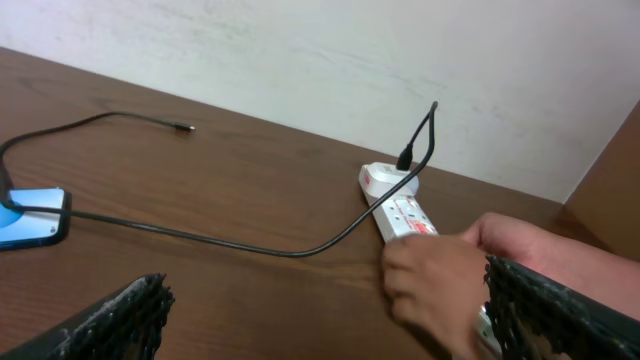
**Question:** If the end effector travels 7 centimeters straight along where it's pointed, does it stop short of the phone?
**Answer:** yep

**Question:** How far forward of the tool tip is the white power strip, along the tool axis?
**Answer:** 25.7 centimeters

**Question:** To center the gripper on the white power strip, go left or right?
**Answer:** right

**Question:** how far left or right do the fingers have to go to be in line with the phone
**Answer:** left: 23.6 centimeters

